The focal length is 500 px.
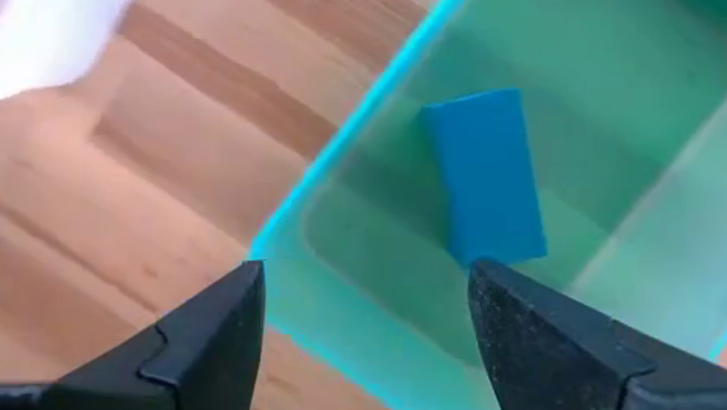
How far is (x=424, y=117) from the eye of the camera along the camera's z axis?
8.10 inches

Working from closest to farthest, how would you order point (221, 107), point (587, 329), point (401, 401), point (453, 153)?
point (587, 329) < point (453, 153) < point (221, 107) < point (401, 401)

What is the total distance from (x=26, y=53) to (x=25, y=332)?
0.119 metres

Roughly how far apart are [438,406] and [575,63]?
15.6 cm

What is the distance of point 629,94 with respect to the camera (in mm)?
212

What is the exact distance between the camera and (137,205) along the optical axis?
203 mm

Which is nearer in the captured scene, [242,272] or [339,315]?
[242,272]

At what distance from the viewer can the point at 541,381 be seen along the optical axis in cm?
8.0

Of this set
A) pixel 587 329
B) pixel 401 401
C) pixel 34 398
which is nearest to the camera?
pixel 34 398

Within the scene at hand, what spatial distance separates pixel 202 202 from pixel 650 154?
0.618 feet

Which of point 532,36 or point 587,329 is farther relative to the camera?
point 532,36

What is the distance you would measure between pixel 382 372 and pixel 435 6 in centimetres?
15.5

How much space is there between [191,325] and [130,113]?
6.08 inches

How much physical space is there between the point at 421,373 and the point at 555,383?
154mm

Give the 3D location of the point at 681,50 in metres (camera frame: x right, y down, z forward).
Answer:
(0.129, -0.063, 0.211)

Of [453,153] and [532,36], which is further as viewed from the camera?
[532,36]

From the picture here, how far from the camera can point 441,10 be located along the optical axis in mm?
202

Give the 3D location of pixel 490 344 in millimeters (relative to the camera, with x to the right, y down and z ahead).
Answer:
(24, 26, 97)

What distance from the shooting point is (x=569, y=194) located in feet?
0.711

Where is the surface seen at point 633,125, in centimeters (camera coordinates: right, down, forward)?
(11.1, -3.3, 21.4)

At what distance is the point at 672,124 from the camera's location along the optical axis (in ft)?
0.706

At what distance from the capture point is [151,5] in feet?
0.633

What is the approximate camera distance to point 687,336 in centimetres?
23.1
